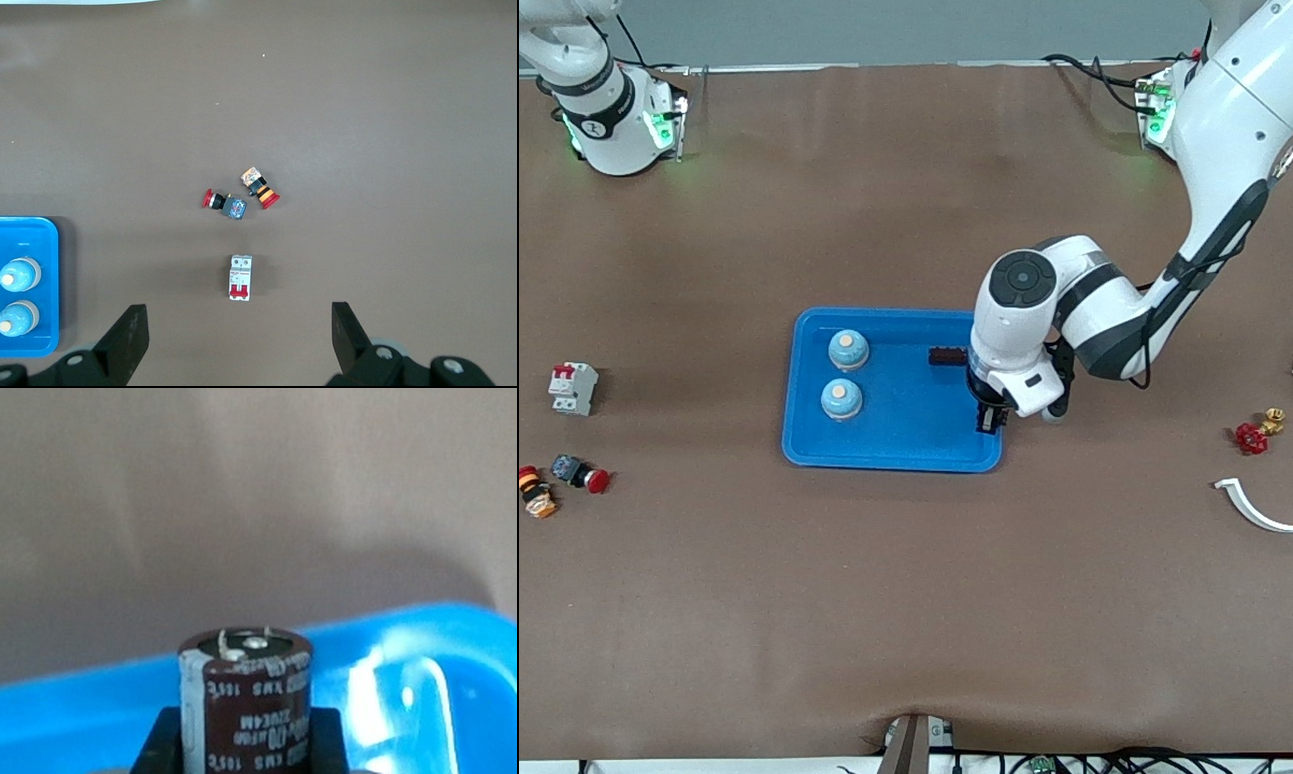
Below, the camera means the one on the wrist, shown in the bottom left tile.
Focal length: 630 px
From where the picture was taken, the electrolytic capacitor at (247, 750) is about 13.2 centimeters away.
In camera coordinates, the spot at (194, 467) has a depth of 18.0 centimeters.
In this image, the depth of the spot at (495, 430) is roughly 18.2 centimeters.
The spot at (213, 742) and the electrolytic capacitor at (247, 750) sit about 0.7 centimeters from each other.
